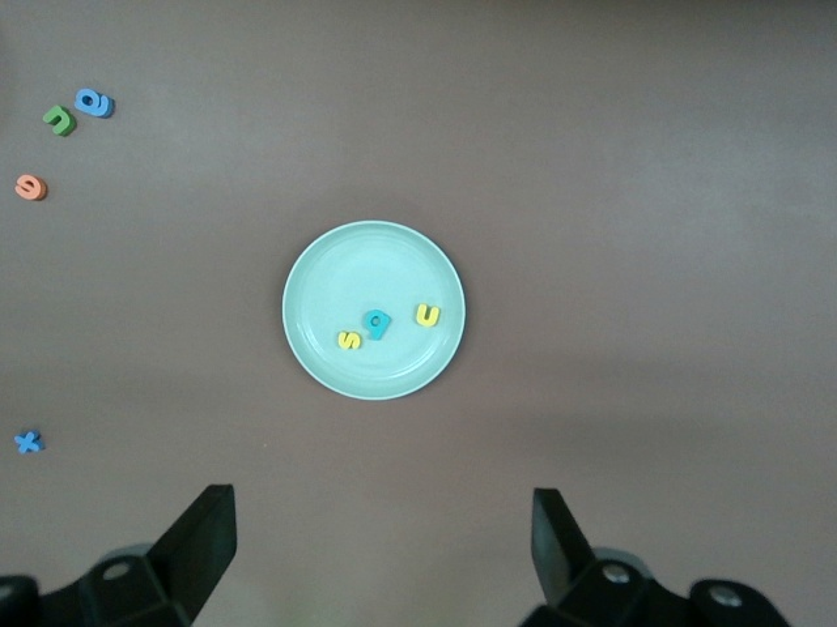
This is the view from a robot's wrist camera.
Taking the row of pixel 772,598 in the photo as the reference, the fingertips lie above it.
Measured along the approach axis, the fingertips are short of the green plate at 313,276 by 40 cm.
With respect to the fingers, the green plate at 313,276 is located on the left.
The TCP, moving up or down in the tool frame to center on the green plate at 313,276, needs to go 6 cm up.
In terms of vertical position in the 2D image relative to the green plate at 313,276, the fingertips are further down.
